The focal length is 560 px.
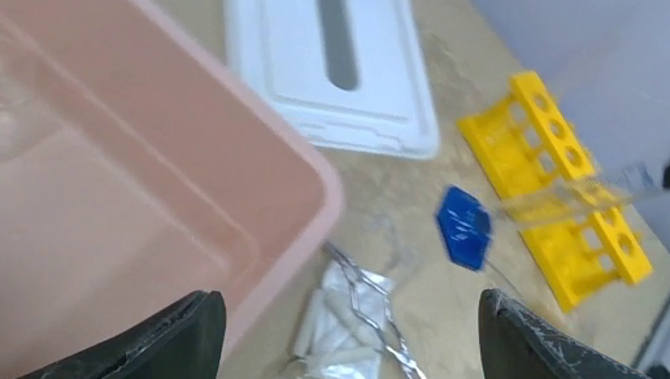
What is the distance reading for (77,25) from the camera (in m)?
0.357

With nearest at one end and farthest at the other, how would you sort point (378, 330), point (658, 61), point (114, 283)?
1. point (114, 283)
2. point (378, 330)
3. point (658, 61)

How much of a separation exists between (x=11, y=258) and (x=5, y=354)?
6.1 cm

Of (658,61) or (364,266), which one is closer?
(364,266)

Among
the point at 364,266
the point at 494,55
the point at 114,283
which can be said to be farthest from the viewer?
the point at 494,55

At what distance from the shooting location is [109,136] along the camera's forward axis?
16.24 inches

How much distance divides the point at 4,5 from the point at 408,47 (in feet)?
1.222

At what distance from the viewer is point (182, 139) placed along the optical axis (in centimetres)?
37.2

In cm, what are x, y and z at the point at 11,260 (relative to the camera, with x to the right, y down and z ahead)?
(-20.4, 4.5, 36.6)

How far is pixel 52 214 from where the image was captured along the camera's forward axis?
1.277ft

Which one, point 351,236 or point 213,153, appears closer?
point 213,153

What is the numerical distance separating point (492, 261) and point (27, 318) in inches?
15.57

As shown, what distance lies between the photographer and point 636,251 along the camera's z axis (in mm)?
506

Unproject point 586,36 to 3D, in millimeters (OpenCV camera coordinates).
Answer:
(307, -186, 663)

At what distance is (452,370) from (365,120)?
24.3 centimetres

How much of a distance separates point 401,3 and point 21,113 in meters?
0.404

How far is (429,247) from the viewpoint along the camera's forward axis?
520 mm

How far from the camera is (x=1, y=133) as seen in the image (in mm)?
400

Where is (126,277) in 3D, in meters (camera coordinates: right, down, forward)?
(-0.142, 0.061, 0.392)

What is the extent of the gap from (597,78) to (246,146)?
0.518 m

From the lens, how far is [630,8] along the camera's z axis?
613 millimetres

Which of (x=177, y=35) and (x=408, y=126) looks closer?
(x=177, y=35)

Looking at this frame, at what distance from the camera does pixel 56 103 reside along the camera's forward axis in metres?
0.419
